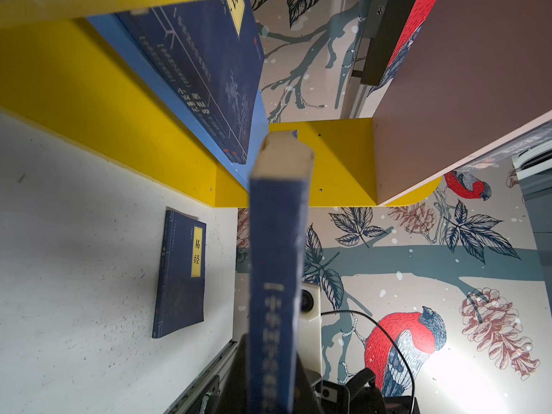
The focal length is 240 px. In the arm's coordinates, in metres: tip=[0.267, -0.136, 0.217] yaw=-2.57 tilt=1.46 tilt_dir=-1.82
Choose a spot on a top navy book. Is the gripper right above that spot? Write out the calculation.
Top navy book: at (197, 40)
Spot straight below the gripper: left of the image
Gap right in the image ≈ 0.003 m
Gap up in the image ≈ 0.153 m
Image right, in the arm's axes = (cos(yaw), sin(yaw)) = (cos(-2.57), sin(-2.57)) = (-0.841, -0.541)
Image up, in the arm's axes = (-sin(yaw), cos(yaw)) = (0.541, -0.841)
Move = gap right × image right + gap up × image up = 0.003 × (-0.841, -0.541) + 0.153 × (0.541, -0.841) = (0.080, -0.130) m
New position = tip + move = (0.267, -0.136) + (0.080, -0.130) = (0.347, -0.266) m
Length of the move = √(0.080² + (-0.130)²) = 0.153 m
Lined up (within 0.02 m)? 0.153 ≥ 0.02, so no
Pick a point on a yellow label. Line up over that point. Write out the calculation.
Yellow label: at (197, 229)
Spot straight below the gripper: left of the image
Gap right in the image ≈ 0.360 m
Gap up in the image ≈ 0.117 m
Image right, in the arm's axes = (cos(yaw), sin(yaw)) = (cos(-2.57), sin(-2.57)) = (-0.841, -0.541)
Image up, in the arm's axes = (-sin(yaw), cos(yaw)) = (0.541, -0.841)
Move = gap right × image right + gap up × image up = 0.360 × (-0.841, -0.541) + 0.117 × (0.541, -0.841) = (-0.239, -0.293) m
New position = tip + move = (0.267, -0.136) + (-0.239, -0.293) = (0.028, -0.429) m
Length of the move = √((-0.239)² + (-0.293)²) = 0.378 m
Lined up before the move (within 0.02 m)? 0.378 ≥ 0.02, so no
